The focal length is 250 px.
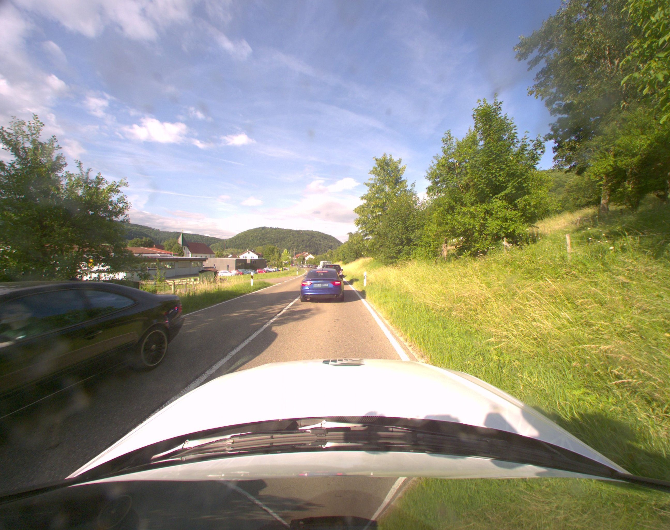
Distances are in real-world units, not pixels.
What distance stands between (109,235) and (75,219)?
0.80 m

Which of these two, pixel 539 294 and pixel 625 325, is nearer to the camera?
pixel 625 325

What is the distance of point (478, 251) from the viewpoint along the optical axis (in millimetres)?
12825

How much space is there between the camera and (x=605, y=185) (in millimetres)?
14964

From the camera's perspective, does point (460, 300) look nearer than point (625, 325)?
No

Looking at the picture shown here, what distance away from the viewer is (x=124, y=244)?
7.92 m

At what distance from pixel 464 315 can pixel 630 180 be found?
16439 mm

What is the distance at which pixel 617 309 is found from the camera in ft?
13.0

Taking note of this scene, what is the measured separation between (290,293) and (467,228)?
30.5ft

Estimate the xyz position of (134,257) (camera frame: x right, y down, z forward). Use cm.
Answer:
(-633, -19, 773)

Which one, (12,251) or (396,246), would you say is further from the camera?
(396,246)

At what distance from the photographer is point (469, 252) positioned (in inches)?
482

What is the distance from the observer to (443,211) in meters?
12.1

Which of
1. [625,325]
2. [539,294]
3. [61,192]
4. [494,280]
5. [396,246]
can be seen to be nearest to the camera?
[625,325]

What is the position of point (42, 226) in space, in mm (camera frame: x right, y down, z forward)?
(-7856, -976, 6618)

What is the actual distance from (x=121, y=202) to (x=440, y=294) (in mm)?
10005

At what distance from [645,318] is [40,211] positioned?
40.1 ft

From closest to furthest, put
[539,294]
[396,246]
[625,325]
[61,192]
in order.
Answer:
[625,325], [539,294], [61,192], [396,246]

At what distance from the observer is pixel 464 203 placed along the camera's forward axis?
1250 cm

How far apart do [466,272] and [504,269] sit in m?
1.74

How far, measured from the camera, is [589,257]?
21.1ft

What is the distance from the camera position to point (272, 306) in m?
9.27

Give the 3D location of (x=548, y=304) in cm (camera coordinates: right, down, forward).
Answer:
(418, 81, 503)
